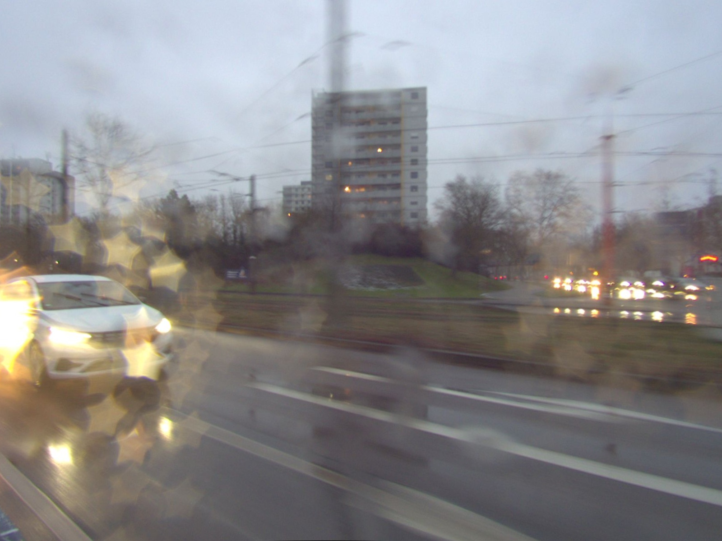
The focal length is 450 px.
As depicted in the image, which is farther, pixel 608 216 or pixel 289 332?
pixel 608 216

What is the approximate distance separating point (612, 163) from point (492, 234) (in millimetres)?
21788

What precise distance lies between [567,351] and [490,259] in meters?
44.9

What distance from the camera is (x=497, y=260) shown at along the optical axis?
51312 millimetres

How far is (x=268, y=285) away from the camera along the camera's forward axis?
5096 centimetres

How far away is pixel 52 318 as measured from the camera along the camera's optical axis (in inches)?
247

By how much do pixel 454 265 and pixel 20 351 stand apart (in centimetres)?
4901

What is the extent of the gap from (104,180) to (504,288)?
160ft

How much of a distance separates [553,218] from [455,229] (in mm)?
37169

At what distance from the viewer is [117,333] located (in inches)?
259

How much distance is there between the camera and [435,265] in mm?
56994

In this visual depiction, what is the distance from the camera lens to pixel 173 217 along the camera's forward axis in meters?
57.4

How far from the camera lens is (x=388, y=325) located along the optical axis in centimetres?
1305

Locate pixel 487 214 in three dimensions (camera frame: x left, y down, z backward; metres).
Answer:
(-13.54, -5.83, -49.69)

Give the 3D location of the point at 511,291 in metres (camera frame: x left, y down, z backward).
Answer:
(-17.39, 2.35, -53.91)

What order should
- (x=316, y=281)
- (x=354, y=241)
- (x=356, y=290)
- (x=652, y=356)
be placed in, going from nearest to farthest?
(x=652, y=356) → (x=356, y=290) → (x=316, y=281) → (x=354, y=241)

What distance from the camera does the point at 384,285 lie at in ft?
159

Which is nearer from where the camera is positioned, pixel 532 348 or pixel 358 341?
pixel 532 348

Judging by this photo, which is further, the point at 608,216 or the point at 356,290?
the point at 356,290

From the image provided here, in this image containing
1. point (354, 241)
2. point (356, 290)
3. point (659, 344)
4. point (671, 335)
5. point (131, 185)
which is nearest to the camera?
point (659, 344)

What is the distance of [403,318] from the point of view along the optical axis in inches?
638

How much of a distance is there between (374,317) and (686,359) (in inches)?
418

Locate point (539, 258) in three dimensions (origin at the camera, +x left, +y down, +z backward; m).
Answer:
(-30.71, -2.07, -80.46)
